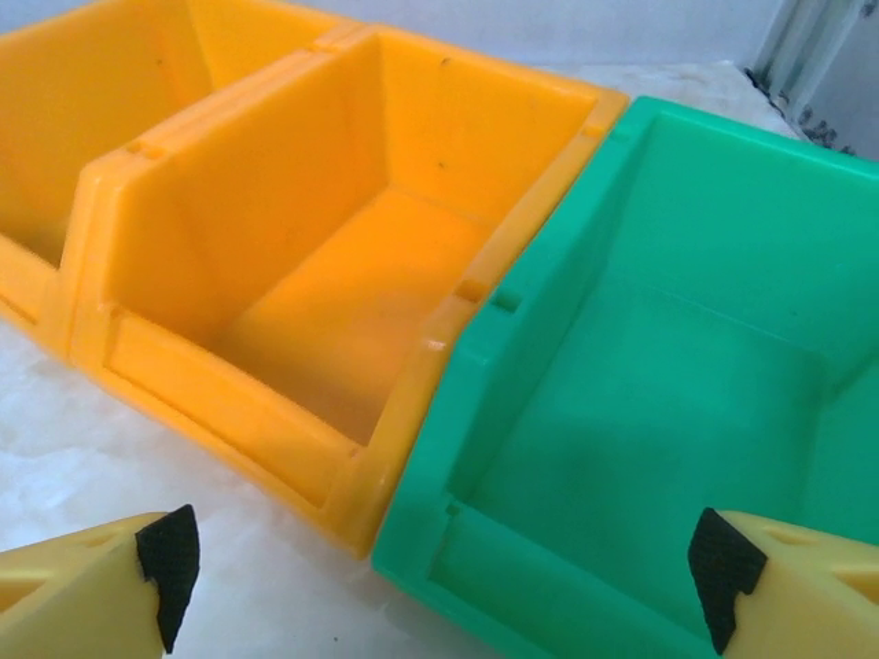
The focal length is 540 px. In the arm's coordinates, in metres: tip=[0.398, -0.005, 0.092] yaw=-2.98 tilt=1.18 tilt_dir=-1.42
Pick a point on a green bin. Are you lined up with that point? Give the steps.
Green bin: at (659, 398)
Where the gripper would land if lowered straight down: (441, 618)
Offset right in the picture ~ 0.086 m
Offset up in the picture ~ 0.084 m
Picture right, in the arm's axes = (cos(yaw), sin(yaw)) = (cos(-2.98), sin(-2.98)) = (-0.987, -0.161)
Picture up, in the arm's axes = (-sin(yaw), cos(yaw)) = (0.161, -0.987)
Move = offset right * picture right + offset up * picture up = 0.086 * (-0.987, -0.161) + 0.084 * (0.161, -0.987) = (-0.071, -0.097) m
Target = tip + move = (0.398, -0.005) + (-0.071, -0.097) = (0.327, -0.102) m
Length of the move = sqrt((-0.071)**2 + (-0.097)**2) = 0.120 m
Lined up (within 0.02 m)? 0.120 >= 0.02, so no
